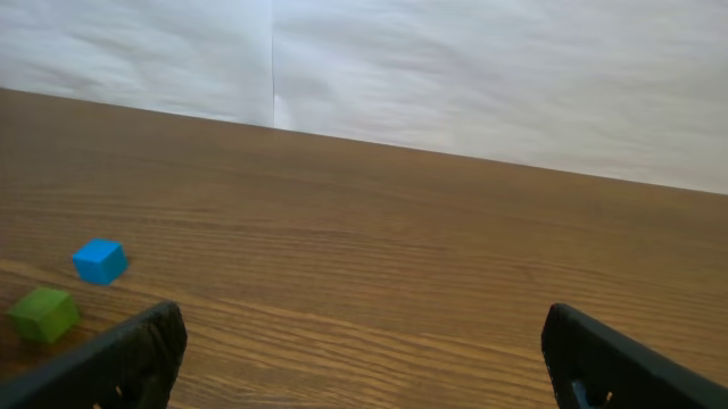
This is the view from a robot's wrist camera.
is the blue cube at (x=99, y=260) within 200 millimeters of the gripper fingertips, measured straight-line?
A: No
B: Yes
A: No
Please state how far the green cube at (x=42, y=315) has to travel left/right, up/down and forward/back, in directions relative to the camera, to get to the blue cube at (x=99, y=260).
A: right by 1 millimeter, down by 30 millimeters, forward by 54 millimeters
B: right by 1 millimeter, up by 30 millimeters, forward by 54 millimeters
B: right by 1 millimeter, up by 30 millimeters, forward by 54 millimeters
